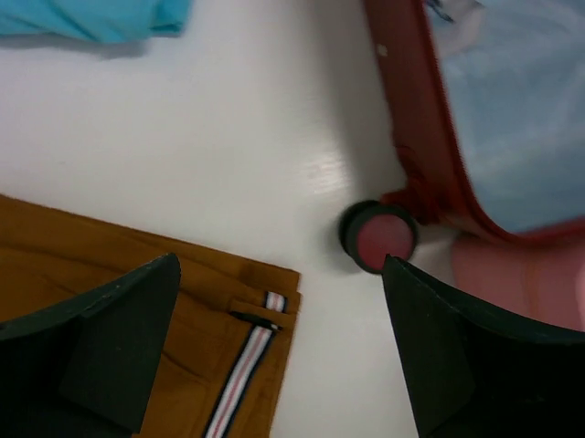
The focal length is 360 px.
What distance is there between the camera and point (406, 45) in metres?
0.222

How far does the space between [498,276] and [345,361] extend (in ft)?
0.485

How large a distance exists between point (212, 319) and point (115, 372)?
0.579ft

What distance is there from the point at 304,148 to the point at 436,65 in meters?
0.134

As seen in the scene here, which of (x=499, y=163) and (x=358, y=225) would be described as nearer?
(x=358, y=225)

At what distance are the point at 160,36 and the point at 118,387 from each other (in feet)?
0.847

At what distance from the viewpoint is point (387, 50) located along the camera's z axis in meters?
0.263

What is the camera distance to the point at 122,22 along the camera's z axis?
0.244 m

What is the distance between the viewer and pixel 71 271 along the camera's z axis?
26.8 centimetres

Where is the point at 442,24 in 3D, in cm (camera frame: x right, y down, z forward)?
(11.9, -15.9, 28.8)

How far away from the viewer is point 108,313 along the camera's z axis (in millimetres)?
93

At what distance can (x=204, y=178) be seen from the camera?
0.303m

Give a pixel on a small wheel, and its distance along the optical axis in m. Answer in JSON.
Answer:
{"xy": [379, 235], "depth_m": 0.267}

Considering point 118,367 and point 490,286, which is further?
point 490,286

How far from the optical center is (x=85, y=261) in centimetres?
27.0

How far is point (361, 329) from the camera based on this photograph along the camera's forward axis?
0.320 m

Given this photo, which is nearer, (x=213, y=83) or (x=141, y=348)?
(x=141, y=348)

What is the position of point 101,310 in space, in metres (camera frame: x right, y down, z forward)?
(-0.049, 0.023, 0.090)
